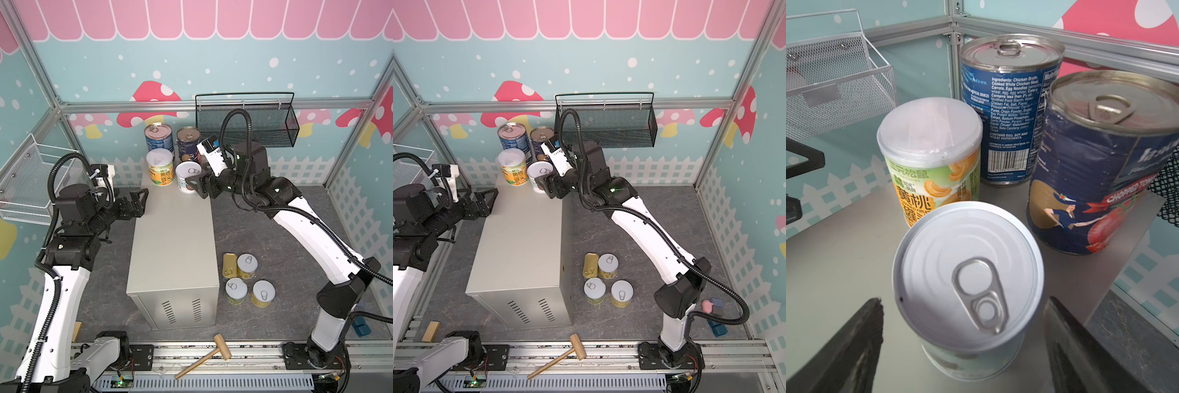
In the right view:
Operator: What's the planar correction from the current tool axis to the white-lidded can at (966, 272), in inches?
Robot: Right: 0.1 in, up: 0.6 in.
Operator: Estimate depth: the white-lidded can at (966, 272). Answer in inches.
Robot: 3.7 in.
